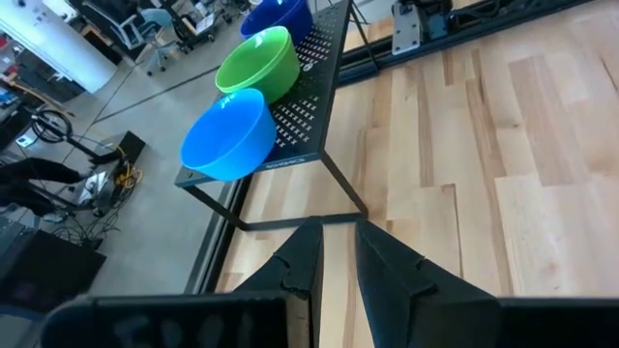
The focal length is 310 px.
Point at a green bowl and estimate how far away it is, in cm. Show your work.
Pixel: (276, 71)
Endpoints: (226, 93), (293, 49)
Span in the image = √((293 − 226)² + (93 − 49)²) = 80 px
Actual span ≈ 10.2 cm
Depth = focal length × actual span ÷ span in the image = 310 × 10.2 ÷ 80 = 39.5 cm
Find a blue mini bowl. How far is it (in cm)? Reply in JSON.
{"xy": [214, 138], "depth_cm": 40.2}
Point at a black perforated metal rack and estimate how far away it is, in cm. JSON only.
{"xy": [302, 110], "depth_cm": 37.6}
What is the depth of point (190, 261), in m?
1.91
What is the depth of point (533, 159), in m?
0.36
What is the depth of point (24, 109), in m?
2.01
